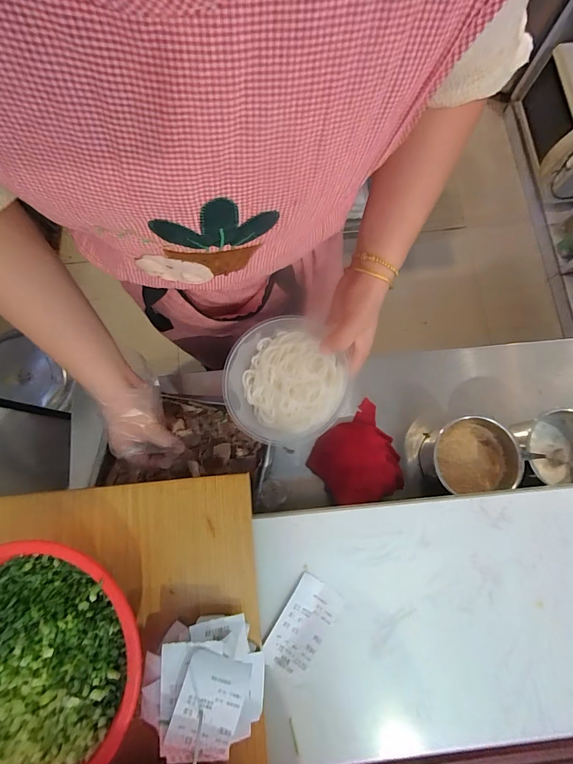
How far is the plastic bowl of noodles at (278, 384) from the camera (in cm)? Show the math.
Opposite edges: (289, 316), (289, 451)
True size ~ 15.9 cm
Size in pixels = 451 - 316 = 135 px
Focal length ~ 370 px
Distance = focal length * true size / size in pixels = 370 * 15.9 / 135 = 43.6 cm
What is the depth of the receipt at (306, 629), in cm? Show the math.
Opposite edges: (323, 582), (277, 669)
True size ~ 10.8 cm
Size in pixels = sqrt((323 - 277)**2 + (669 - 582)**2) = 98 px
Distance = focal length * true size / size in pixels = 370 * 10.8 / 98 = 40.8 cm
